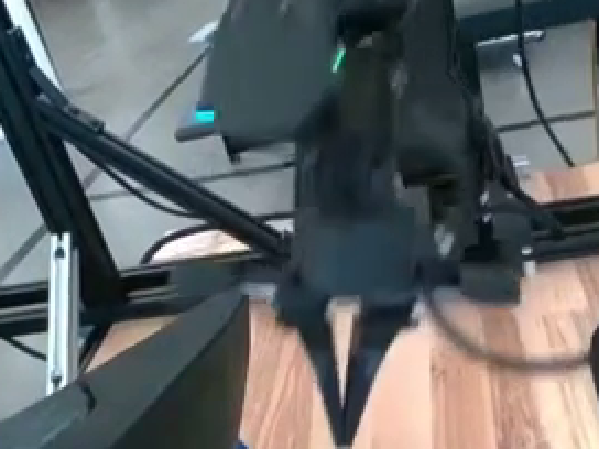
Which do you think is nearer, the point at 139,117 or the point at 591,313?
the point at 591,313

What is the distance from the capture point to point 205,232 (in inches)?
32.81

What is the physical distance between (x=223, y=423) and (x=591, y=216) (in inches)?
25.03

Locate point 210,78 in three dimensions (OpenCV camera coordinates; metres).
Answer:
(-0.038, -0.065, 0.316)

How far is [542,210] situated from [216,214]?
1.014ft

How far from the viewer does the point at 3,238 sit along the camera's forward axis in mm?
3054

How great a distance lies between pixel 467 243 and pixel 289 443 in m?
0.243

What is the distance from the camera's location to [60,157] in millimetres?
666

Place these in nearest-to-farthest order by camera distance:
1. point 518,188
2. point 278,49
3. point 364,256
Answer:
point 278,49
point 364,256
point 518,188

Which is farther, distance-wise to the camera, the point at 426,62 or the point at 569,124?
the point at 569,124

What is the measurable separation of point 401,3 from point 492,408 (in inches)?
11.73

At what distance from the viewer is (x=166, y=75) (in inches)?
154.88

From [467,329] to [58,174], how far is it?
390mm

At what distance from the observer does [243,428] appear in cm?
55.7

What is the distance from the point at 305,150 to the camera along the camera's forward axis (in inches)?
14.03

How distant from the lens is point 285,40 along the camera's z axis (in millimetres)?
305

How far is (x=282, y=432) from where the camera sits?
21.30 inches

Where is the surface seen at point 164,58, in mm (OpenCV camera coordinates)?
(-776, -968, 4186)

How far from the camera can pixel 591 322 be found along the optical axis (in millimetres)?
551

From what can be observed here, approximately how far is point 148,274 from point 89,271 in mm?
69

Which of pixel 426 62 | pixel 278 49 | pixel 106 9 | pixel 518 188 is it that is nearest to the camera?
pixel 278 49

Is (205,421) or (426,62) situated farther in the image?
(426,62)

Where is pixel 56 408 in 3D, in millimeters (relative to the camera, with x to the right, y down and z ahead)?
(-23, 17, 71)
